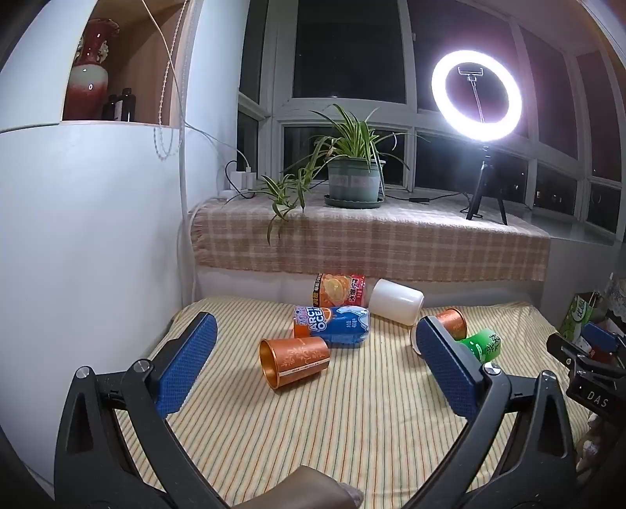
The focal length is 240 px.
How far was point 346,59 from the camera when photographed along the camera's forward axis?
0.96 m

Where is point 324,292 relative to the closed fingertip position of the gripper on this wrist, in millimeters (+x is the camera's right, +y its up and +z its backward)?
(19, -48, -312)

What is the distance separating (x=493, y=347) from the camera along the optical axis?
10.92 inches

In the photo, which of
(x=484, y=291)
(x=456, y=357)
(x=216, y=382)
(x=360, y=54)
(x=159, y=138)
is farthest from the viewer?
(x=360, y=54)

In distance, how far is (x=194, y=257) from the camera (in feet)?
1.70

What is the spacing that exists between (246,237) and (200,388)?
31.3 centimetres

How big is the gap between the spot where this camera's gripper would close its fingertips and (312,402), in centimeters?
21.8

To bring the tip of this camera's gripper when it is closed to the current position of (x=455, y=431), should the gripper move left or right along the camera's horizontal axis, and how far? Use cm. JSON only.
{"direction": "right", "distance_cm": 17.8}

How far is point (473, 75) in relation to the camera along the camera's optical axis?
39.6cm

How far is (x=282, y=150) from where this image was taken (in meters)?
1.12

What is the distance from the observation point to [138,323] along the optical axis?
1.124 feet

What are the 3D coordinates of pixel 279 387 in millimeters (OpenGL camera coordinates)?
(-49, -194, -292)

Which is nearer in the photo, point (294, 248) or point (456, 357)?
point (456, 357)

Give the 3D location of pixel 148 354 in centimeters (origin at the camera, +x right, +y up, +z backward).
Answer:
(-32.5, -21.0, -35.7)

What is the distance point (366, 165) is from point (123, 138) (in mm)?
492

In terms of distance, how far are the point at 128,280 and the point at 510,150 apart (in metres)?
1.74

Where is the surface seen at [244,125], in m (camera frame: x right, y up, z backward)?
(-0.305, 0.532, -0.930)

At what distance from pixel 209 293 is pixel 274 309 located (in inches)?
7.43

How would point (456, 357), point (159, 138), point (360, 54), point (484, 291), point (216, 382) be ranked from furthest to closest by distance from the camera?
point (360, 54) > point (484, 291) > point (159, 138) > point (216, 382) > point (456, 357)

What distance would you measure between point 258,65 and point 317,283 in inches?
44.17

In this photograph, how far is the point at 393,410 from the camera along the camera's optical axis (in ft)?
0.82

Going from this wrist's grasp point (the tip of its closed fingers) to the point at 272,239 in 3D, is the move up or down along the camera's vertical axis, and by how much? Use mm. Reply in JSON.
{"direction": "up", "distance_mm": 52}

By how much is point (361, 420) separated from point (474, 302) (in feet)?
1.38

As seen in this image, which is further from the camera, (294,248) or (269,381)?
(294,248)

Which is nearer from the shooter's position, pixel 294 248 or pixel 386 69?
pixel 294 248

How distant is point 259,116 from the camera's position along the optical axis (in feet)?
3.22

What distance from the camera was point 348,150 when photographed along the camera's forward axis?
515 millimetres
